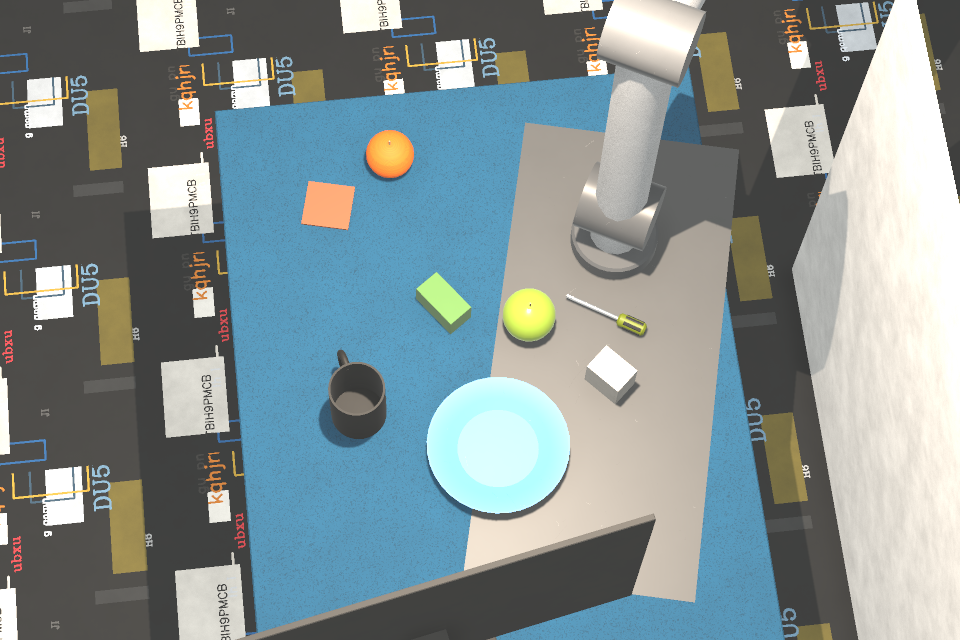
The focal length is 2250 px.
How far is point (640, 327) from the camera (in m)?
3.206
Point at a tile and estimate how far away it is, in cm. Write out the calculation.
Location: (328, 205)
Edges: (305, 202), (351, 208)
Apparent size = √((351 - 305)² + (208 - 202)²) = 46 px
Actual size ≈ 6.9 cm
Distance = focal length × actual size / apparent size = 2250 × 6.9 / 46 = 337.5 cm
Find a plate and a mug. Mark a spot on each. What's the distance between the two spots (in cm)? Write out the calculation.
Plate: at (498, 445), depth ≈ 315.4 cm
Mug: at (357, 398), depth ≈ 317.6 cm
Difference across the image ≈ 20.9 cm
Depth difference = 317.6 - 315.4 = 2.2 cm
Straight-line distance = √(difference across the image² + depth difference²) = √(20.9² + 2.2²) = 21.0 cm
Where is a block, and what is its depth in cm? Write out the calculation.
Location: (610, 374)
Edges: (593, 360), (628, 389)
Apparent size = √((628 - 593)² + (389 - 360)²) = 45 px
Actual size ≈ 6.4 cm
Distance = focal length × actual size / apparent size = 2250 × 6.4 / 45 = 320.0 cm
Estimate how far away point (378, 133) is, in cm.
327.7
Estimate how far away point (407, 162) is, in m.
3.267
